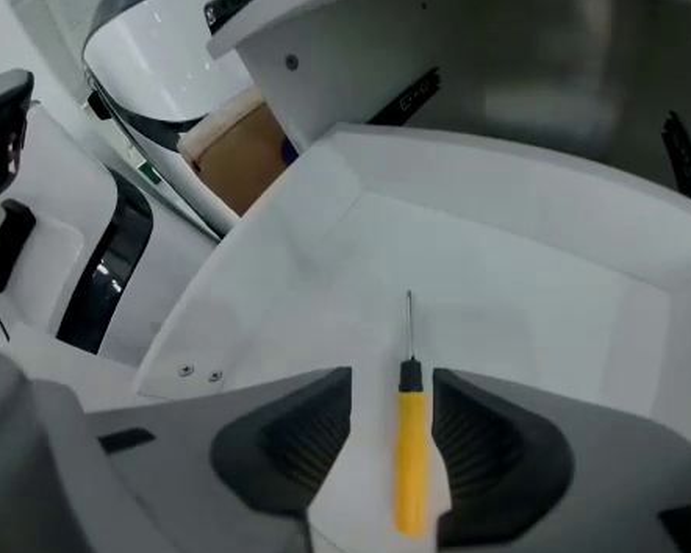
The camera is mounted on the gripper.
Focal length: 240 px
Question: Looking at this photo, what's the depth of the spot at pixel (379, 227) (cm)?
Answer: About 22.5 cm.

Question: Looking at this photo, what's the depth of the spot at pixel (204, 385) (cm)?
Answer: About 21.1 cm.

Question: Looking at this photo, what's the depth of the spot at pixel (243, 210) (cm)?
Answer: About 32.9 cm.

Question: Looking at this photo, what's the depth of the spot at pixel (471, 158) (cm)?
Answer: About 13.1 cm.

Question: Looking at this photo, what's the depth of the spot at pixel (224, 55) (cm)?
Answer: About 36.3 cm.

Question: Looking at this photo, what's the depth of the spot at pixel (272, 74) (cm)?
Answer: About 15.9 cm.

